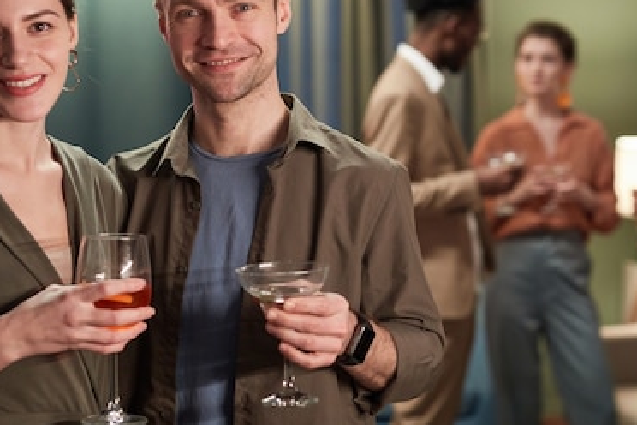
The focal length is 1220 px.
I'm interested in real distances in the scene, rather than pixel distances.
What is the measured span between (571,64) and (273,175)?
215cm

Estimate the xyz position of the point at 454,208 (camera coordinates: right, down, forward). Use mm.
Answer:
(339, -11, 3034)

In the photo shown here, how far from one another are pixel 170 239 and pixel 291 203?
5.8 inches

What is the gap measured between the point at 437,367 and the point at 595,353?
6.54 ft

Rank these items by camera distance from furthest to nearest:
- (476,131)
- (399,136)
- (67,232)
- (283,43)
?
(476,131)
(399,136)
(283,43)
(67,232)

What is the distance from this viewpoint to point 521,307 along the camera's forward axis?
336 cm

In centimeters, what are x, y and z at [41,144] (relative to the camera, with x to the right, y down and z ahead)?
(-32, -8, 139)

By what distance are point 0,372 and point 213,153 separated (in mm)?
348

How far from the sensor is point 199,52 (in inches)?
53.8

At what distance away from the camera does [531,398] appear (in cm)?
347

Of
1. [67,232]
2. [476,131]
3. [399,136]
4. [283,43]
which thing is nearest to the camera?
[67,232]

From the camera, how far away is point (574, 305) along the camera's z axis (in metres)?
3.35

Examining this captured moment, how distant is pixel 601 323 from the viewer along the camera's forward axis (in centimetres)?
461

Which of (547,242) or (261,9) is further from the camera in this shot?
(547,242)

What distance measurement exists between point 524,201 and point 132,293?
7.14ft

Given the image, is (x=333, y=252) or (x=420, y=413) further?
(x=420, y=413)

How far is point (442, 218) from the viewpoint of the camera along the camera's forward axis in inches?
121

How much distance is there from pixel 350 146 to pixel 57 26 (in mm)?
369

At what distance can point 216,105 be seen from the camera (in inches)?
55.7

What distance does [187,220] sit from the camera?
4.68 ft

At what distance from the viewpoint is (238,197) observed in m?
1.44

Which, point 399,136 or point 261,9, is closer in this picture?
point 261,9

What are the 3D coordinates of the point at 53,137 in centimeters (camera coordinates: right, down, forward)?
(-32, -9, 147)
